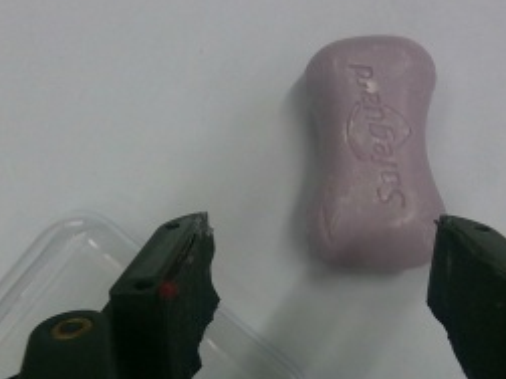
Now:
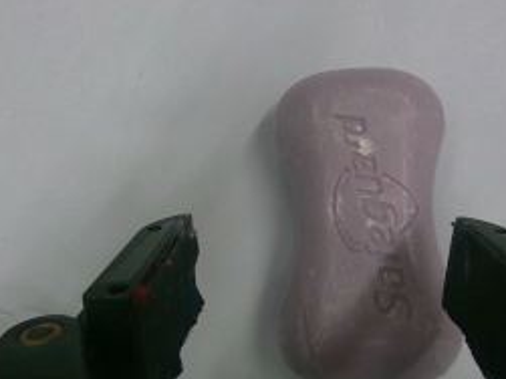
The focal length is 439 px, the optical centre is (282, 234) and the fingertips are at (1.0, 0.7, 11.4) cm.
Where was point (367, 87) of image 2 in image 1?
[374, 45]
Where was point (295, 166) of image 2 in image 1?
[319, 104]
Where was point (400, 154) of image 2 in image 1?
[398, 92]
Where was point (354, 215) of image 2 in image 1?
[362, 135]
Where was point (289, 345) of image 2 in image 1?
[312, 233]
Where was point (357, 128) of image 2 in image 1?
[366, 73]
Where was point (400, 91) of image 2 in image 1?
[399, 47]
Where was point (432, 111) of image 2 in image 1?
[424, 63]
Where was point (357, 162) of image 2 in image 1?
[366, 97]
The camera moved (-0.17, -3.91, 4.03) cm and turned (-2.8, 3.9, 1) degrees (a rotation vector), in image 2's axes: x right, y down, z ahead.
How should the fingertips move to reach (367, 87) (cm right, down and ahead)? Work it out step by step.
Match in image 1: (374, 45)
Lens distortion: small
Without the rotation = (374, 45) rotated by (2.8, -3.9, -1) degrees = (341, 20)
Disparity in y = 20 - 87 = -67 px
Pixels from centre = 20 - 234 = -214 px
Depth = (focal length · move down - pixels from centre · move ahead) / disparity = (439 · (-3.91) - (-214) · 4.03) / (-67) = (-1716.49 - (-862.42)) / (-67) = -854.07 / (-67) = 12.7 cm
Right of the camera = (x - centre x) · depth / focal length = (367 - 282) · 12.7 / 439 = 2.5 cm
Down from the camera = (y - centre y) · depth / focal length = (87 - 234) · 12.7 / 439 = -4.3 cm
From the fingertips = (right, down, depth) - fingertips = (2.5, -4.3, 12.7) - (1.0, 0.7, 11.4) = (1.5, -5.0, 1.3) cm
Is that point where the fingertips would close? no
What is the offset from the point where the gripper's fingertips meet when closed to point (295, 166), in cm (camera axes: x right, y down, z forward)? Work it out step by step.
Match in image 1: (319, 104)
Lens distortion: small
Without the rotation = (319, 104) rotated by (2.8, -3.9, -1) degrees = (287, 80)
Disparity in y = 80 - 166 = -86 px
Pixels from centre = 80 - 234 = -154 px
Depth = (focal length · move down - pixels from centre · move ahead) / disparity = (439 · (-3.91) - (-154) · 4.03) / (-86) = (-1716.49 - (-620.62)) / (-86) = -1095.87 / (-86) = 12.7 cm
Right of the camera = (x - centre x) · depth / focal length = (295 - 282) · 12.7 / 439 = 0.4 cm
Down from the camera = (y - centre y) · depth / focal length = (166 - 234) · 12.7 / 439 = -2.0 cm
From the fingertips = (right, down, depth) - fingertips = (0.4, -2.0, 12.7) - (1.0, 0.7, 11.4) = (-0.6, -2.7, 1.3) cm
Is that point where the fingertips would close? no
